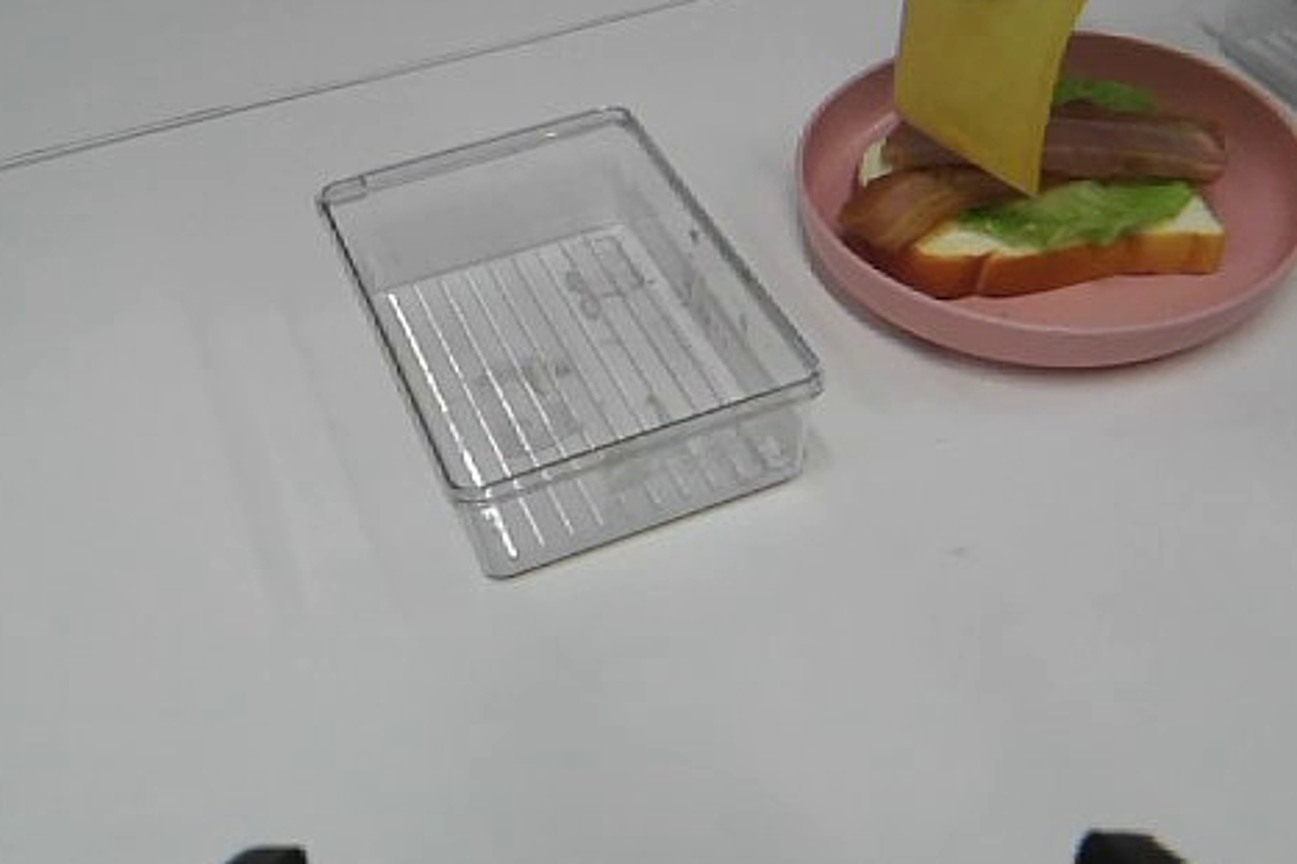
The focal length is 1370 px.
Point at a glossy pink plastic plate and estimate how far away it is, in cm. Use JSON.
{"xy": [1131, 318], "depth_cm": 54.0}
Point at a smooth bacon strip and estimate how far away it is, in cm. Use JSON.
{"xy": [898, 206], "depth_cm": 55.2}
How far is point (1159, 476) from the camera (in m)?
0.491
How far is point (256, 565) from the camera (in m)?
0.480
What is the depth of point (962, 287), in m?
0.547
